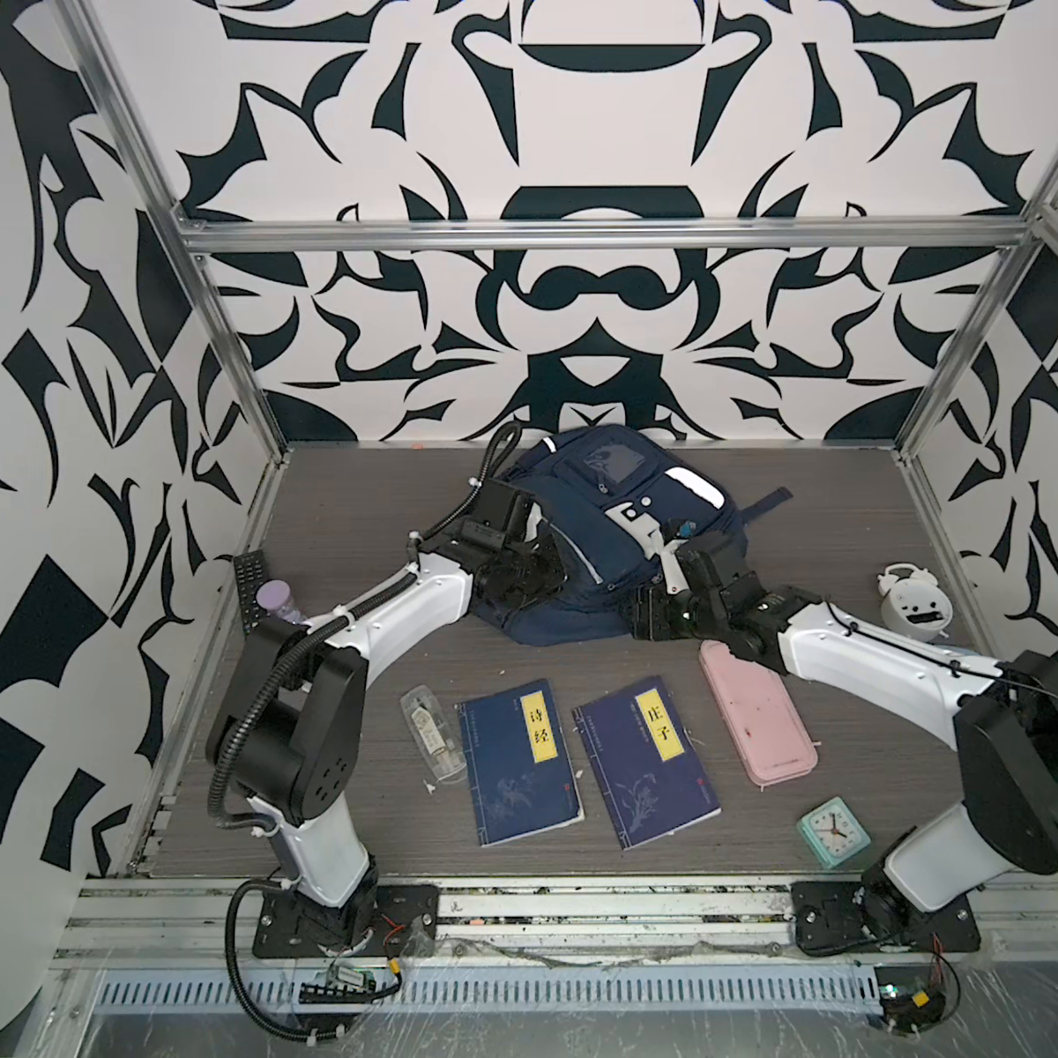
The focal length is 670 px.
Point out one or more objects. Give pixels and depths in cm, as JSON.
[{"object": "aluminium frame rail", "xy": [124, 918], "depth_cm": 77.0}, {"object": "black remote control", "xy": [250, 567], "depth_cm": 104.0}, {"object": "green square alarm clock", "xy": [832, 829], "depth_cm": 80.4}, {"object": "clear plastic pen box", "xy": [443, 752], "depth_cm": 86.6}]
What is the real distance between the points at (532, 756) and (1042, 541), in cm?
77.6
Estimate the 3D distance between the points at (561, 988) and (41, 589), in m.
0.701
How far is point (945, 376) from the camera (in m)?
1.144
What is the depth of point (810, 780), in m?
0.855
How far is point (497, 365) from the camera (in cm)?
116.0
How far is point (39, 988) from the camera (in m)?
0.716
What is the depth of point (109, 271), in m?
0.827
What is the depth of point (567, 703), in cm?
91.8
